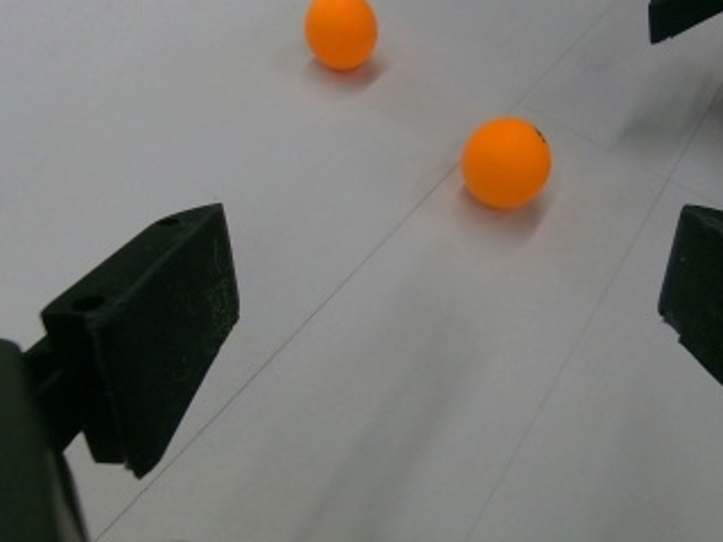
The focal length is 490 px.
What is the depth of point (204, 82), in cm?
26.6
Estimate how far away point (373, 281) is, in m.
0.21
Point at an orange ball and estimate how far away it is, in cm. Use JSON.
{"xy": [507, 159], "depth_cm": 20.6}
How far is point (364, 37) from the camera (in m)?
0.26
